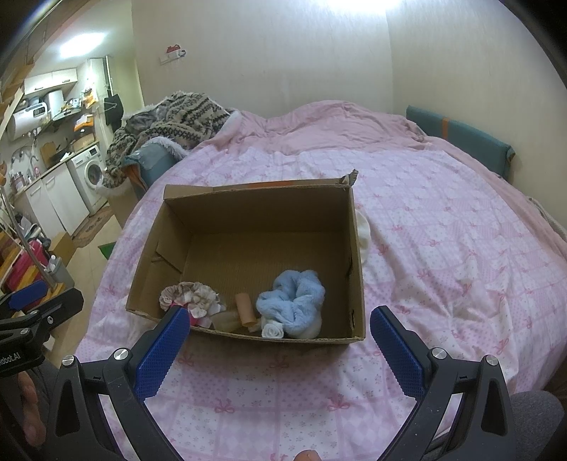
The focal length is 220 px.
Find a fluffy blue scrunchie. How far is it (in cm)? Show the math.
Location: (294, 303)
Edges: (275, 320), (317, 277)
Span in the image = sqrt((317 - 275)^2 + (320 - 277)^2) = 60 px
Physical span: about 7.3 cm
Depth = focal length * physical span / span in the image = 220 * 7.3 / 60 = 26.8 cm
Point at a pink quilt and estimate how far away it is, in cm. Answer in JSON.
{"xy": [467, 285], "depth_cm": 25.3}
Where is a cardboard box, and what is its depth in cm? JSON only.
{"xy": [231, 239], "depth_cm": 37.2}
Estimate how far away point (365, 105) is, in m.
1.442
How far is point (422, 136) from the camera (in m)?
0.944
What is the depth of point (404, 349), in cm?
6.9
